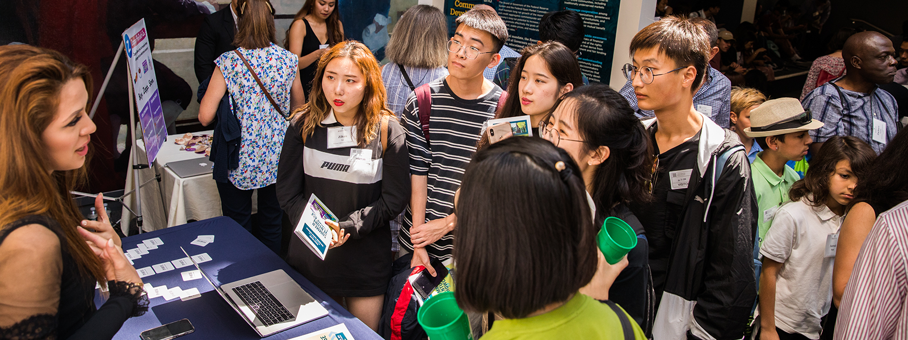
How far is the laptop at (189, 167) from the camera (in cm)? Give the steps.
Edges: (171, 170), (213, 163)
True span: about 29.2 cm
Span in the image = sqrt((213 - 171)^2 + (170 - 163)^2) = 43 px
Focal length: about 560 px
Distance from the camera = focal length * true span / span in the image = 560 * 29.2 / 43 = 380.3 cm
